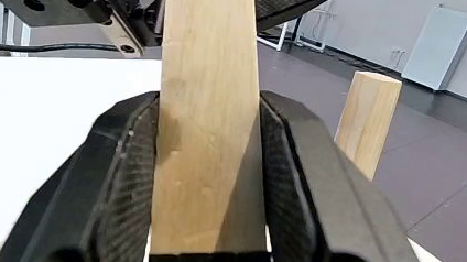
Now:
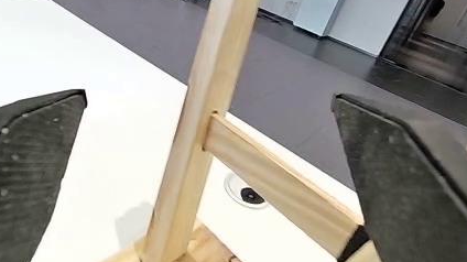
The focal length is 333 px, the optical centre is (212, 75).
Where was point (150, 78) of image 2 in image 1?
hidden
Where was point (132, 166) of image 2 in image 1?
hidden
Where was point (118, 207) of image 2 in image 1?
out of view
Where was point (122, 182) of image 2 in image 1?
hidden
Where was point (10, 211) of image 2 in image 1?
on the gripper
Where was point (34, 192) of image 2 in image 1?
on the gripper
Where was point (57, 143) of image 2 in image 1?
on the gripper
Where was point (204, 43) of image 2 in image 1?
[338, 140]
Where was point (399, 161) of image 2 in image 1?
on the gripper
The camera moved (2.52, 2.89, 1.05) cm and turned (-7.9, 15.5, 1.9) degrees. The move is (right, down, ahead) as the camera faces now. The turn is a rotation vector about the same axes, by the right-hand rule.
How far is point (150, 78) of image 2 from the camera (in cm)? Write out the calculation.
Match in image 1: hidden, so can't triangulate
Depth by eye ≈ 58.0 cm
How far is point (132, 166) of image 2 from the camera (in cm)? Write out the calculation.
Match in image 1: hidden, so can't triangulate
Depth by eye ≈ 35.9 cm
